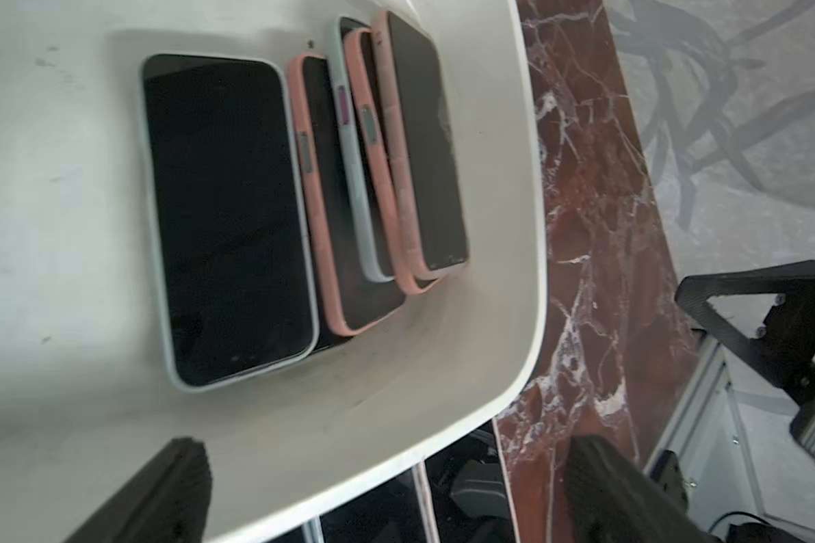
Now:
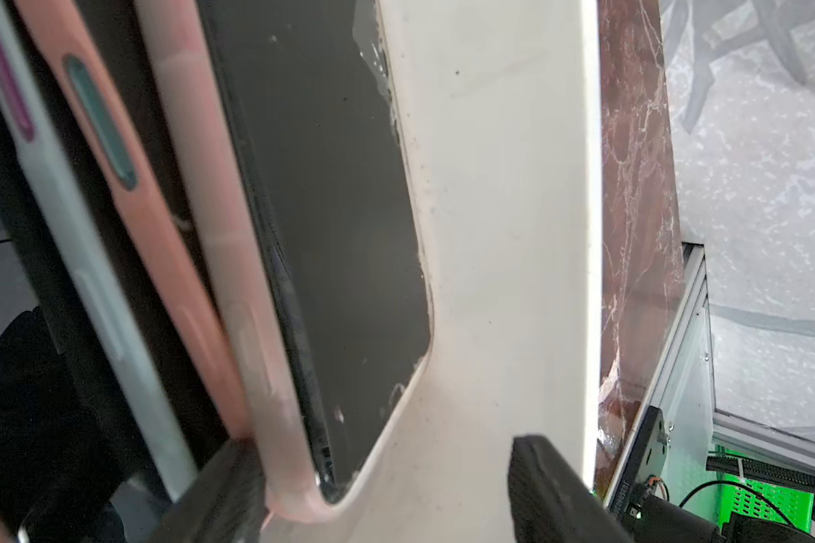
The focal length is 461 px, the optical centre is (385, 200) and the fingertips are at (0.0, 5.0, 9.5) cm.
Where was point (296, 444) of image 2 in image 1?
[414, 232]
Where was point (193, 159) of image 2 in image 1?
[391, 137]
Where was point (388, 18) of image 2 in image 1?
[449, 114]
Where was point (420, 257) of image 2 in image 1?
[463, 215]
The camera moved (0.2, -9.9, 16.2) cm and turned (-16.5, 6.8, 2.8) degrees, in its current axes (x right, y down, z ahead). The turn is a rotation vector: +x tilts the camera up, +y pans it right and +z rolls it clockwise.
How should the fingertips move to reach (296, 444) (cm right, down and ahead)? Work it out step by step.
Same point in image 1: (414, 232)
Lens distortion: small
With the camera's turn undone = (414, 232) rotated by (16.5, -6.8, -2.8) degrees = (357, 97)
Parallax in y = 97 − 444 = -347 px
Pixels from centre = 97 − 200 = -103 px
Depth = (focal length × move down − pixels from centre × move ahead) ÷ parallax = (461 × (-9.9) − (-103) × 16.2) ÷ (-347) = (-4563.9 − (-1668.6)) ÷ (-347) = -2895.3 ÷ (-347) = 8.3 cm
Right of the camera ≈ -1.6 cm
Down from the camera ≈ 4.1 cm
Offset = (right, down, depth) − fingertips = (-1.6, 4.1, 8.3) − (0.0, 5.0, 9.5) = (-1.6, -0.9, -1.2) cm
Between the fingers? maybe
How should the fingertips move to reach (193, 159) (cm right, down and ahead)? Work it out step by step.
Same point in image 1: (391, 137)
Lens distortion: small, but non-square pixels can throw off triangulation
Depth ≈ 7.8 cm
Right of the camera = (x − centre x) × depth ÷ focal length = (193 − 385) × 7.8 ÷ 461 = -3.2 cm
Down from the camera = (y − centre y) × depth ÷ focal length = (159 − 200) × 7.8 ÷ 461 = -0.7 cm
Offset = (right, down, depth) − fingertips = (-3.2, -0.7, 7.8) − (0.0, 5.0, 9.5) = (-3.2, -5.7, -1.7) cm
Between the fingers? no
